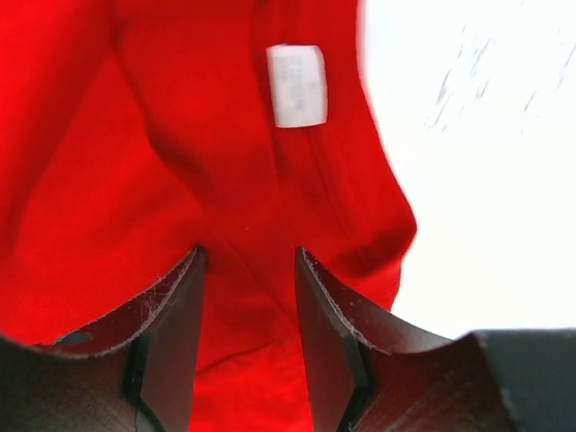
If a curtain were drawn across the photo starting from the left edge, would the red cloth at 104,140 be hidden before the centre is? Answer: Yes
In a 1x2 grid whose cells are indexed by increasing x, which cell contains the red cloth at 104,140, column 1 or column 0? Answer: Column 0
